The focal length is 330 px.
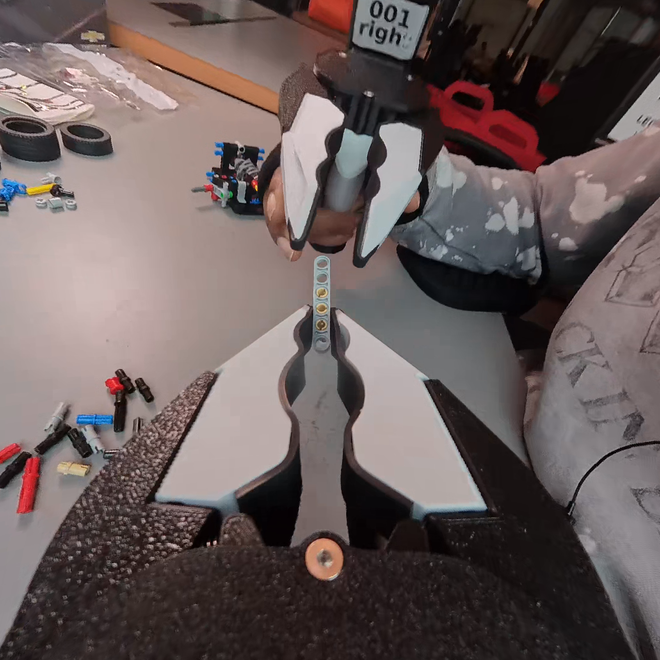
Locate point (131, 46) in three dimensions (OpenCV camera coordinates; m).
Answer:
(-0.336, -0.473, 0.569)

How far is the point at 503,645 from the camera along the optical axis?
4.2 centimetres

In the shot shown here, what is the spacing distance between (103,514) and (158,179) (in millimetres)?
376

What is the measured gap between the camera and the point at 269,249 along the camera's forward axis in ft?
1.083

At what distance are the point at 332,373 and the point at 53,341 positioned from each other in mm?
178

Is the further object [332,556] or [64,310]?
[64,310]

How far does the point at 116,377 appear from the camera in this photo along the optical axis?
18.6 cm

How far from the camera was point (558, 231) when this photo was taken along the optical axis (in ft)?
1.140

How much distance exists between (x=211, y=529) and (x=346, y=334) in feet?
0.238

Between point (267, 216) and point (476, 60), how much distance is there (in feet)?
17.461

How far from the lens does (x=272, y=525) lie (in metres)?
0.164

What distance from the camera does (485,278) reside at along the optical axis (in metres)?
0.387

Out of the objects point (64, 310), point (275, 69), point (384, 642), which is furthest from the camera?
point (275, 69)

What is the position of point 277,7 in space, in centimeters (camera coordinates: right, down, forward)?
(-48.5, -288.9, 311.2)

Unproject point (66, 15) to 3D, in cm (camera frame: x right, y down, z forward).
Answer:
(-36.3, -42.8, 46.4)

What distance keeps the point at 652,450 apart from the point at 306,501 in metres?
0.203

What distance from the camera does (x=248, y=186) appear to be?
0.352 m

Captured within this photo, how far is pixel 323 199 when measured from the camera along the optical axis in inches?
9.38

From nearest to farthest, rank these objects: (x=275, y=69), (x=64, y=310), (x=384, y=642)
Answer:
(x=384, y=642) < (x=64, y=310) < (x=275, y=69)

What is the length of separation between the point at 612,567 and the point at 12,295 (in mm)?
390

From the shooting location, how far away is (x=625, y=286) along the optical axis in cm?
25.1

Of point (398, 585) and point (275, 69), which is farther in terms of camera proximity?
point (275, 69)

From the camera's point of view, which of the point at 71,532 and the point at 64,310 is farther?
the point at 64,310
